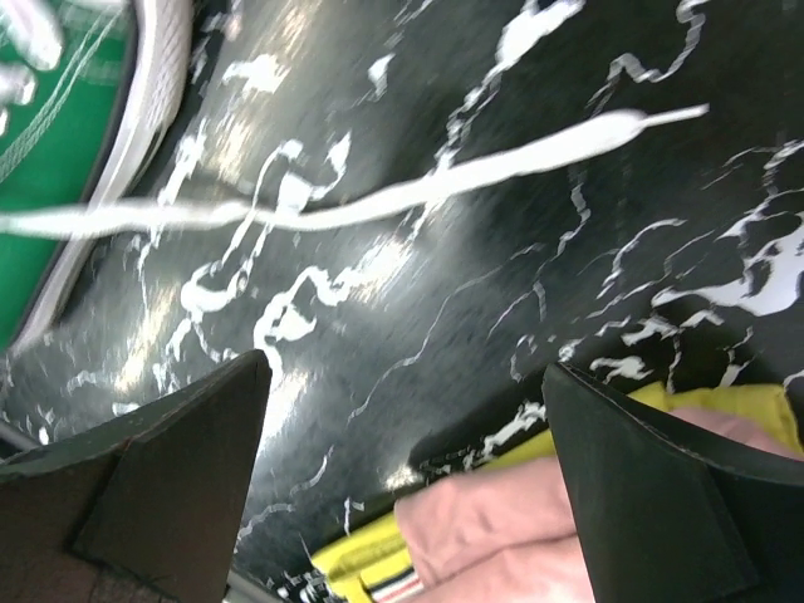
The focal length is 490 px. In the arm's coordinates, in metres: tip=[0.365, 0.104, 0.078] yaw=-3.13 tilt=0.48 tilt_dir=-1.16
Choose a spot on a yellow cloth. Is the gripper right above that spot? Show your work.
Yellow cloth: at (367, 558)
Spot straight below the gripper: (434, 286)
Error right in the image: about -0.033 m
Error up in the image: about -0.160 m
Image right, in the arm's axes = (cos(yaw), sin(yaw)) = (cos(-3.13), sin(-3.13)) = (-1.000, -0.012)
Image up, in the arm's axes = (-sin(yaw), cos(yaw)) = (0.012, -1.000)
Move = error right * image right + error up * image up = -0.033 * (-1.000, -0.012) + (-0.160) * (0.012, -1.000) = (0.031, 0.160) m
Target = tip + move = (0.365, 0.104) + (0.031, 0.160) = (0.396, 0.264) m
Length of the move = sqrt(0.031^2 + 0.160^2) = 0.163 m
Lined up (within 0.02 m)? 0.163 >= 0.02, so no
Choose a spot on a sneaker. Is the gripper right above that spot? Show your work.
Sneaker: at (93, 69)
Spot straight below the gripper: (434, 286)
Error right in the image: about -0.113 m
Error up in the image: about 0.085 m
Image right, in the arm's axes = (cos(yaw), sin(yaw)) = (cos(-3.13), sin(-3.13)) = (-1.000, -0.012)
Image up, in the arm's axes = (-sin(yaw), cos(yaw)) = (0.012, -1.000)
Move = error right * image right + error up * image up = -0.113 * (-1.000, -0.012) + 0.085 * (0.012, -1.000) = (0.114, -0.084) m
Target = tip + move = (0.365, 0.104) + (0.114, -0.084) = (0.479, 0.020) m
Length of the move = sqrt(0.114^2 + (-0.084)^2) = 0.142 m
Lined up (within 0.02 m)? 0.142 >= 0.02, so no
